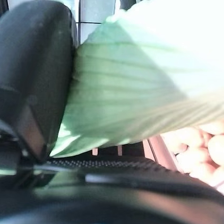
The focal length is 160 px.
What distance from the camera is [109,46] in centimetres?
8.6

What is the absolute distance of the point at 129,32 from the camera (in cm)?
8.6

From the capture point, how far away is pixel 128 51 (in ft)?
0.285

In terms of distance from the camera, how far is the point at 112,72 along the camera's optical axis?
0.282 feet

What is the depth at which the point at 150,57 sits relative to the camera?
0.291 ft

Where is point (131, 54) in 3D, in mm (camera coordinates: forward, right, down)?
(87, 10, -31)

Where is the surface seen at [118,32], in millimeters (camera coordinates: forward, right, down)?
(86, 3, -43)

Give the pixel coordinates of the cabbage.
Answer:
(159, 82)

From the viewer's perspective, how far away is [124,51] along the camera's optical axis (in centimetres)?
8.7

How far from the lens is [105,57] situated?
86 mm

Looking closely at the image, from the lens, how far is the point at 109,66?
86mm
